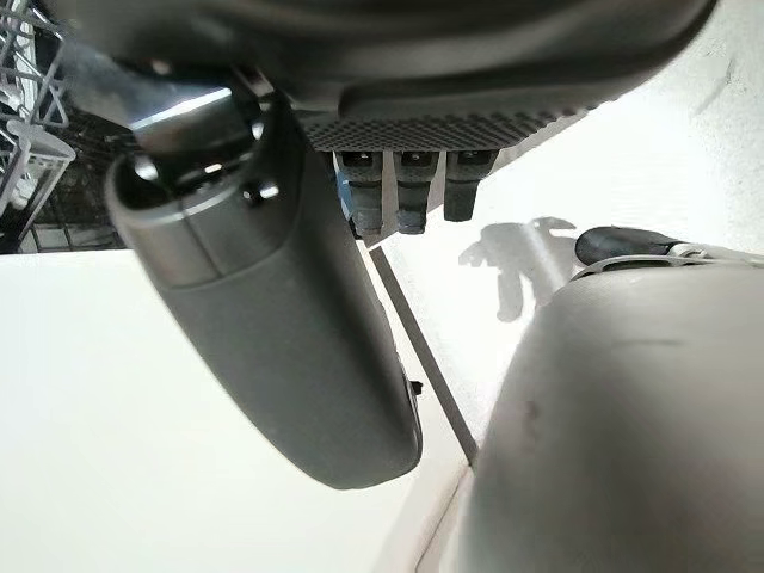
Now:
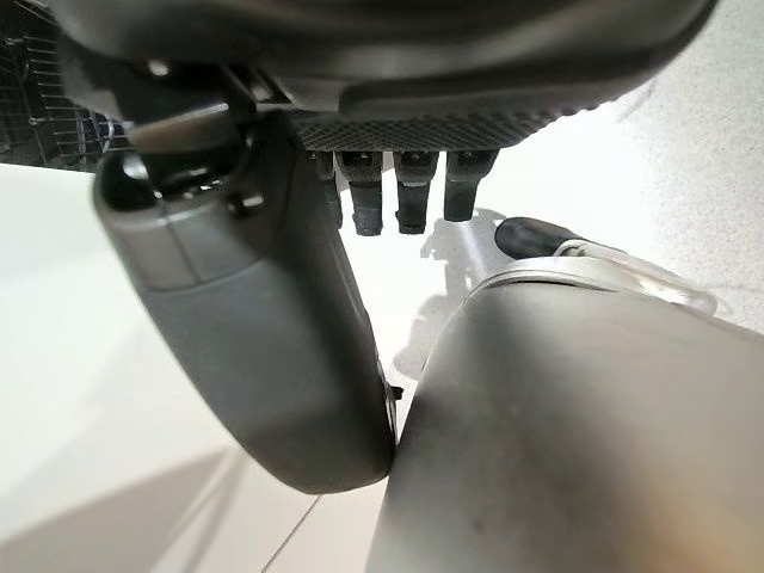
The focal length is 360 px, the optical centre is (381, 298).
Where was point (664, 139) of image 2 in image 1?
[746, 117]
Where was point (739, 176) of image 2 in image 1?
out of view
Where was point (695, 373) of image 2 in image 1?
out of view
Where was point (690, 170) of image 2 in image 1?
out of view
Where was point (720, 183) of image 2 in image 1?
out of view
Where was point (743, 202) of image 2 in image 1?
out of view
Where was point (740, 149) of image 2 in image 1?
out of view
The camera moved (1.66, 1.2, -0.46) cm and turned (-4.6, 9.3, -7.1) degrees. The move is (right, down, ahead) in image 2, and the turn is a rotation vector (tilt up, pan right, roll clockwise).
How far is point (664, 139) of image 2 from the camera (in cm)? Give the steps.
Match in image 1: (746, 117)
Lens distortion: small
Corrected for the turn = (746, 117) rotated by (4.6, -9.3, 7.1) degrees = (672, 147)
Shift in x = 672 - 664 = 8 px, too small to triangulate
Depth ≈ 55.3 cm
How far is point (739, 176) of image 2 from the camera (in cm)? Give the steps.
Match in image 1: out of view, so can't triangulate
Depth ≈ 52.9 cm
